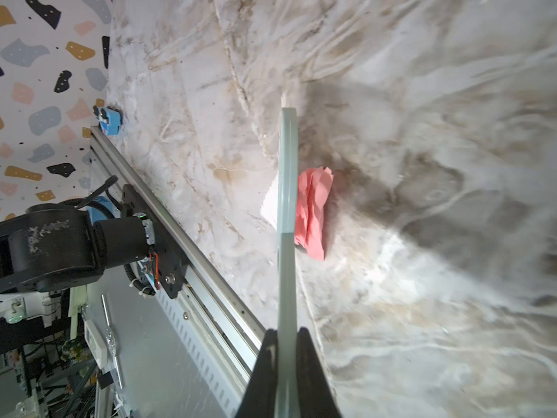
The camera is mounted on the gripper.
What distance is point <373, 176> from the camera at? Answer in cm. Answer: 15.3
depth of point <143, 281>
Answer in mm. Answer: 420
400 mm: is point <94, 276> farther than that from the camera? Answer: Nope
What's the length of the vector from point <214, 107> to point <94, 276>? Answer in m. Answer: 0.240
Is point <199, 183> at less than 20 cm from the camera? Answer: Nope
